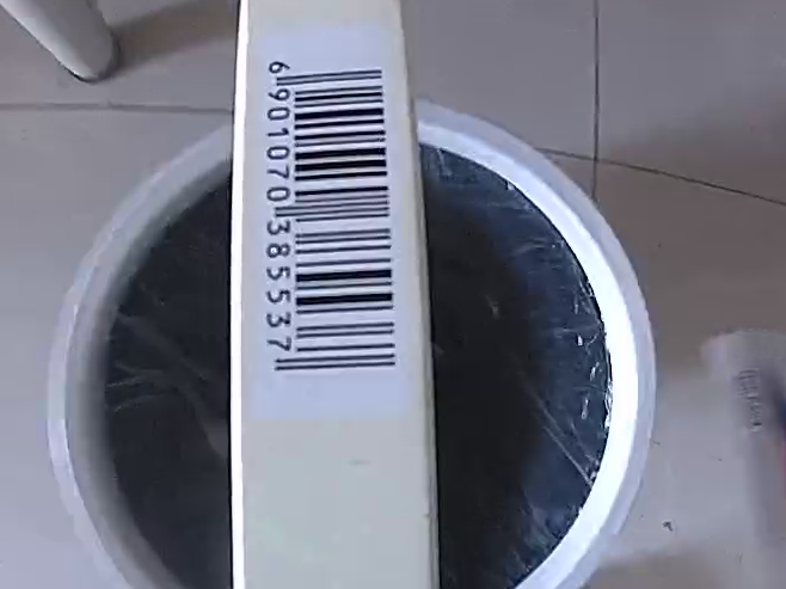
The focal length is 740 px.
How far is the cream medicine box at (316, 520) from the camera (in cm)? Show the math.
Real size ~ 2.4 cm
Endpoints: (234, 523), (434, 517)
Apparent size = sqrt((434 - 234)**2 + (523 - 517)**2) = 200 px
Distance = focal length * real size / apparent size = 740 * 2.4 / 200 = 8.9 cm
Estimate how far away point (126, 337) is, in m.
0.277
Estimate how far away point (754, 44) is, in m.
0.506
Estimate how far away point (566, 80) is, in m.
0.496
